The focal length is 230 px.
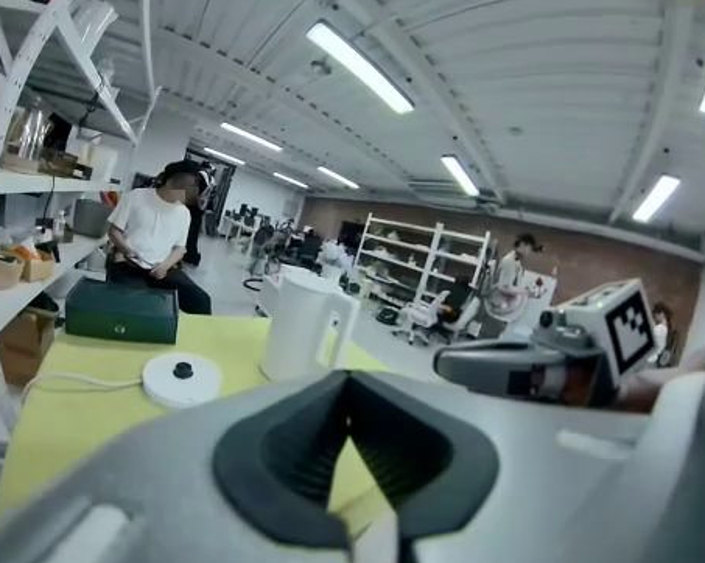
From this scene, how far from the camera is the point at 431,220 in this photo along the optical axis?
4.842m

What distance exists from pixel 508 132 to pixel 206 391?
3.388 metres

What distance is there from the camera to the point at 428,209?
493.1 centimetres

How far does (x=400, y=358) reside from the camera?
108.40 inches

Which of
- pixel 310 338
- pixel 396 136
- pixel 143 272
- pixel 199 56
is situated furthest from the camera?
pixel 396 136

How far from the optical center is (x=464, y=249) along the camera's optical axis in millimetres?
4471

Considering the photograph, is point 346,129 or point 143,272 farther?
point 346,129

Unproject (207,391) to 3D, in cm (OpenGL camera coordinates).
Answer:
(-24.7, -19.7, -35.3)

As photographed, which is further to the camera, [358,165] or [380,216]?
[380,216]

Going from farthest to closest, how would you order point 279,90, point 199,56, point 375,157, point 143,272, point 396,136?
point 375,157
point 396,136
point 279,90
point 199,56
point 143,272

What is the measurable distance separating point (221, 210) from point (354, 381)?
5926mm

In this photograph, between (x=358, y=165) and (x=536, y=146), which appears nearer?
(x=536, y=146)

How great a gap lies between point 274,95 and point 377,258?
3695 mm

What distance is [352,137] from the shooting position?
3.485 metres

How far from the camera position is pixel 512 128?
2.072 m

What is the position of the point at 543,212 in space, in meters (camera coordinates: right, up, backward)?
(3.436, 1.145, -3.463)

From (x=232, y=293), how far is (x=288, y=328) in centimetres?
278.7

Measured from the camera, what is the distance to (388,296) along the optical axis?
4819mm

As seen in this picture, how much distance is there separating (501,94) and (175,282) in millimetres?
3158

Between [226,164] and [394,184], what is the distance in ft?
13.091

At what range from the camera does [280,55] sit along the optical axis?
1.817m

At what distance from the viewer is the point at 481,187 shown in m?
3.877

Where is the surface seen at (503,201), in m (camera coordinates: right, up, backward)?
(2.811, 1.417, -3.805)
